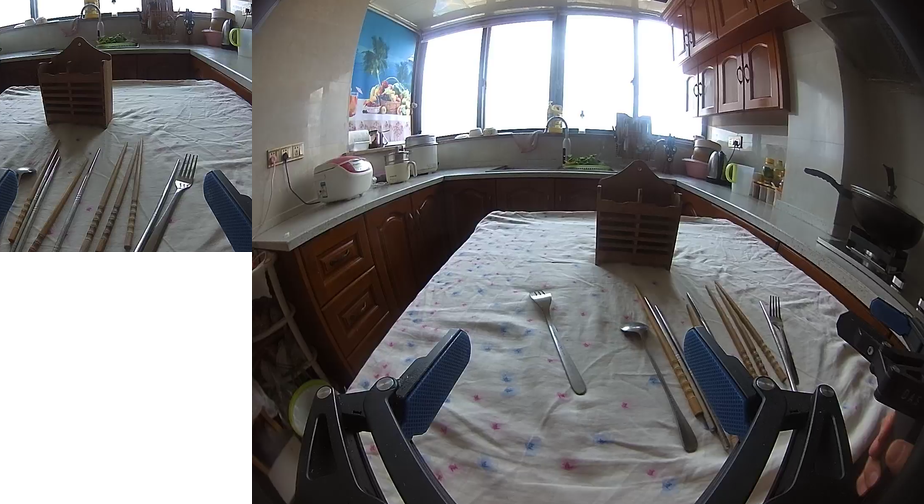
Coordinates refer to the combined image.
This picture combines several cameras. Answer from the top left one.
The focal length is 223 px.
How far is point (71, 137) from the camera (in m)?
0.43
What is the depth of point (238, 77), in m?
0.64
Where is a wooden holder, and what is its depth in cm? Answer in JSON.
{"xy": [76, 92], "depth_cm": 45.0}
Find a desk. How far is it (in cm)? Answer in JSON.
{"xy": [231, 129], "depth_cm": 40.7}
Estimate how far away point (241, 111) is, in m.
0.48
